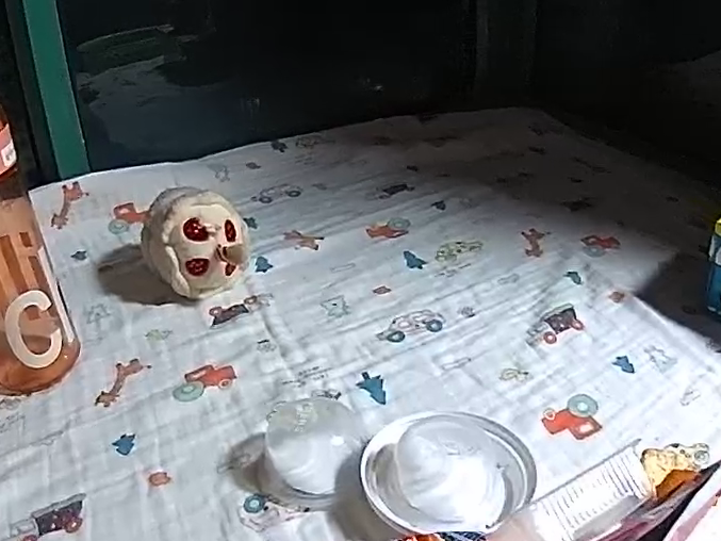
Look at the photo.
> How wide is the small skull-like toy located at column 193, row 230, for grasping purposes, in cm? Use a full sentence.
A gripper closing on the small skull-like toy located at column 193, row 230 needs an opening of about 9.3 centimetres.
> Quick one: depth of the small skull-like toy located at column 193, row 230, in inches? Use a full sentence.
From the viewpoint of this photo, the small skull-like toy located at column 193, row 230 is 19.2 inches away.
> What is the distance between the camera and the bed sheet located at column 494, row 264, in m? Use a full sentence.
In camera coordinates, the bed sheet located at column 494, row 264 has a depth of 0.540 metres.
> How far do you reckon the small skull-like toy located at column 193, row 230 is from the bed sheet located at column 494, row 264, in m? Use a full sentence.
The Euclidean distance from the small skull-like toy located at column 193, row 230 to the bed sheet located at column 494, row 264 measures 0.250 metres.
